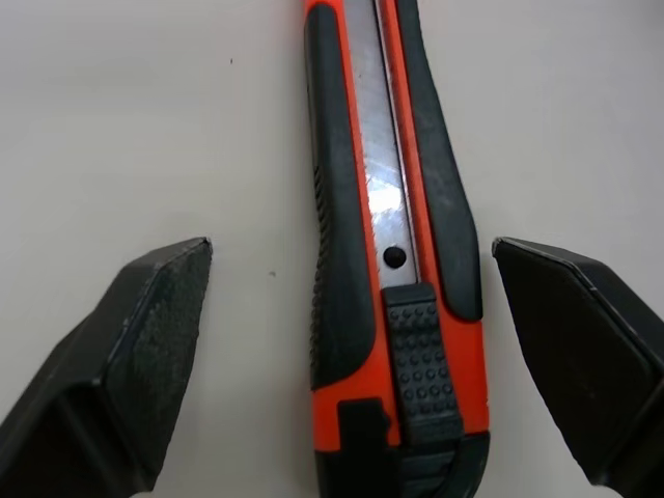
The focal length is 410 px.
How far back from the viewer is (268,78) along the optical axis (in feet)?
0.41

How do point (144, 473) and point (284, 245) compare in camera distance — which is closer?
point (144, 473)

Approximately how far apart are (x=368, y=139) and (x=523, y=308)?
51 millimetres

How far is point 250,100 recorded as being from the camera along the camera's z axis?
125mm

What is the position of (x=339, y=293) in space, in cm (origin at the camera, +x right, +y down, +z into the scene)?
(0.2, 0.9, 8.3)

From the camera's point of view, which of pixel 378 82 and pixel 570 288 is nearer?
pixel 570 288

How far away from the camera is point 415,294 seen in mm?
82

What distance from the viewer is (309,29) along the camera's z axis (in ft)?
0.35

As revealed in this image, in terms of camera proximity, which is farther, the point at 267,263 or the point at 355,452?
the point at 267,263

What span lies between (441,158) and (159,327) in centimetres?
6.9

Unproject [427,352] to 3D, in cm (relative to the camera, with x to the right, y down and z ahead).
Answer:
(1.9, 2.0, 7.9)

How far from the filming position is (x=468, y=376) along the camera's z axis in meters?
0.08

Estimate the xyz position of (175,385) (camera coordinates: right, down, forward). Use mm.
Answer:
(-29, 25, 75)

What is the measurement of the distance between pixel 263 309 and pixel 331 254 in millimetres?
31

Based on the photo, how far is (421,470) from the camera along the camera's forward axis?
0.08 metres

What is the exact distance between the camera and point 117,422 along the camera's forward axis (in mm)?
57

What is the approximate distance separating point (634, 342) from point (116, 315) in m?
0.08

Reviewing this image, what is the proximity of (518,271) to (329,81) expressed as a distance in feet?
0.21

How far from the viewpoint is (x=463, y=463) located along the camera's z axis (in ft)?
0.25

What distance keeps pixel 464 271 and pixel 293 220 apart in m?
0.05

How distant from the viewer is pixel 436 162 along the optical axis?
94 mm
